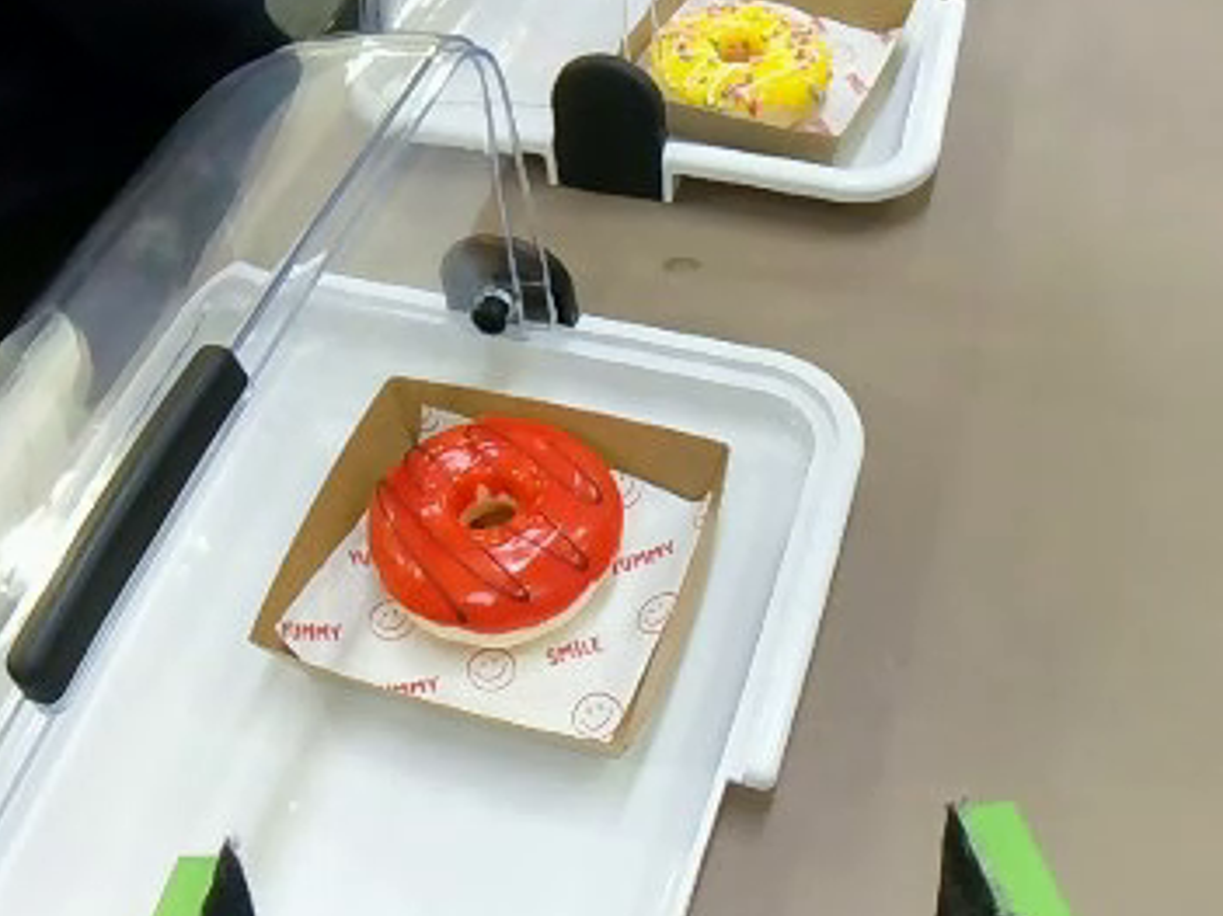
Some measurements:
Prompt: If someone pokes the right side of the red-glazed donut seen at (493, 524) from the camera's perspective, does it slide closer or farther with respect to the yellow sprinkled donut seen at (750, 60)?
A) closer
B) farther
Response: B) farther

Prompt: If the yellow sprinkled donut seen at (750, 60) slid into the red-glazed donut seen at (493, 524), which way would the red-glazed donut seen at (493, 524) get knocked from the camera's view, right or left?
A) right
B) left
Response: B) left

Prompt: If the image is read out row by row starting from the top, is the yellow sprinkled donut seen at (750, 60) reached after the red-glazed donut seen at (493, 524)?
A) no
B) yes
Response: A) no

